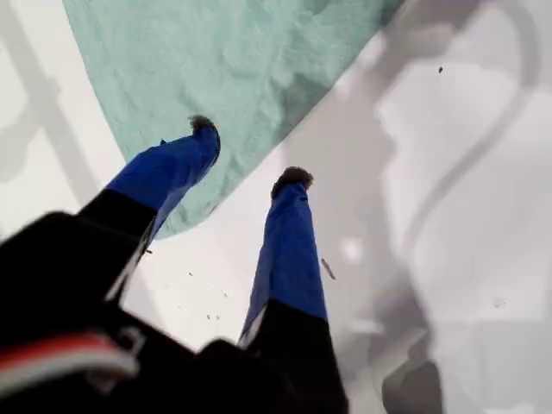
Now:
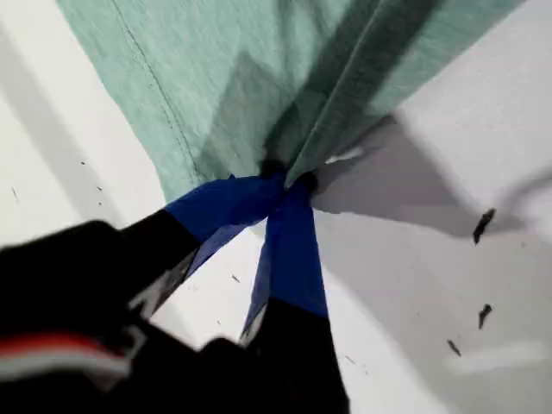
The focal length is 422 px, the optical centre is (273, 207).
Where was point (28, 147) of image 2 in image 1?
[71, 193]
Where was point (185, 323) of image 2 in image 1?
[155, 304]
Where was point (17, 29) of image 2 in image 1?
[89, 129]
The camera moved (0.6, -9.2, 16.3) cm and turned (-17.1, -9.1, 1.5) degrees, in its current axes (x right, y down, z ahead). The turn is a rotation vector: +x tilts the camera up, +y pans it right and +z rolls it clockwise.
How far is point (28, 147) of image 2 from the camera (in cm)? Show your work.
In image 1: (71, 193)
Lens distortion: small
With the camera's turn undone = (71, 193) rotated by (17.1, 9.1, -1.5) degrees = (138, 71)
Shift in x = 138 - 28 = 110 px
Pixels from centre = 138 - 273 = -135 px
Depth = (focal length × move right - pixels from centre × move ahead) / shift = (422 × 0.6 - (-135) × 16.3) / 110 = (253.2 - (-2200.5)) / 110 = 2453.7 / 110 = 22.3 cm
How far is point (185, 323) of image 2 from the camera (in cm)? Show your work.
In image 1: (155, 304)
Lens distortion: small
With the camera's turn undone = (155, 304) rotated by (17.1, 9.1, -1.5) degrees = (228, 177)
Shift in y = 177 - 323 = -146 px
Pixels from centre = 177 - 207 = -30 px
Depth = (focal length × move down - pixels from centre × move ahead) / shift = (422 × (-9.2) - (-30) × 16.3) / (-146) = (-3882.4 - (-489)) / (-146) = -3393.4 / (-146) = 23.2 cm
